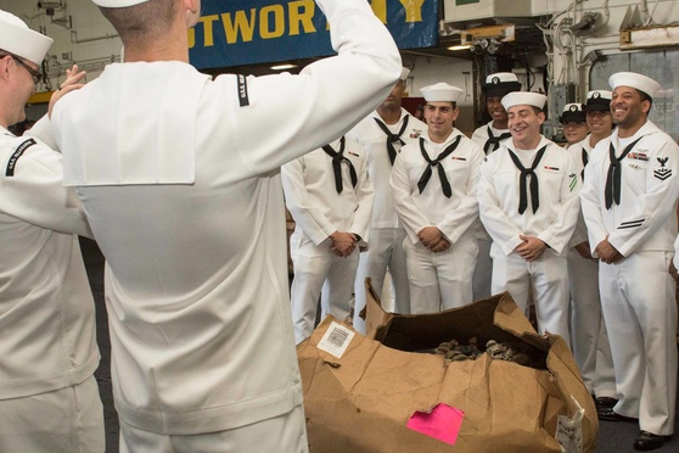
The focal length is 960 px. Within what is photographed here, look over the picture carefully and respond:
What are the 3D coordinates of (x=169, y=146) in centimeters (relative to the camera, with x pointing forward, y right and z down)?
(167, -29, -14)

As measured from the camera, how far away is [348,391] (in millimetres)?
3706

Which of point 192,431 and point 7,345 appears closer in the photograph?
point 192,431

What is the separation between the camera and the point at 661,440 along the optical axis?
465cm

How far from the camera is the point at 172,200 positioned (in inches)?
66.3

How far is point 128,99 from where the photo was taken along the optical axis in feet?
5.64

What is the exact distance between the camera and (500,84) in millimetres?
7764

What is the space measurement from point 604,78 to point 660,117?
3.57ft

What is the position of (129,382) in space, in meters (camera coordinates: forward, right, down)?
(1.86, -0.40, 0.30)

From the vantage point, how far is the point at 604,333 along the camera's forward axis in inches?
229

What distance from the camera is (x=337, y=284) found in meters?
6.14

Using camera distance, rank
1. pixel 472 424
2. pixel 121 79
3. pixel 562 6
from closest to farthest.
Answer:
pixel 121 79 < pixel 472 424 < pixel 562 6

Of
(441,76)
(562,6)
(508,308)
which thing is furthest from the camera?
(441,76)

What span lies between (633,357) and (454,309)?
1.21 m

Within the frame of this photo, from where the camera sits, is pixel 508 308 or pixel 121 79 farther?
pixel 508 308

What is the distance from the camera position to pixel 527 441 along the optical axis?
11.5 ft

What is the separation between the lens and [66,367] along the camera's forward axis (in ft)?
7.74

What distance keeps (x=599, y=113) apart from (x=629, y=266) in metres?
1.29

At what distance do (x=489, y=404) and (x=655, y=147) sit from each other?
1.96 meters

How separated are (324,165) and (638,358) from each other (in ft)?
7.22

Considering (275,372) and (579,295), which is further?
(579,295)

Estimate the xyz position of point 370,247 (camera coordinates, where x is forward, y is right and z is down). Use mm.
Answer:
(6405, 211, 144)

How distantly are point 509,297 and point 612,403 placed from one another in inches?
59.5
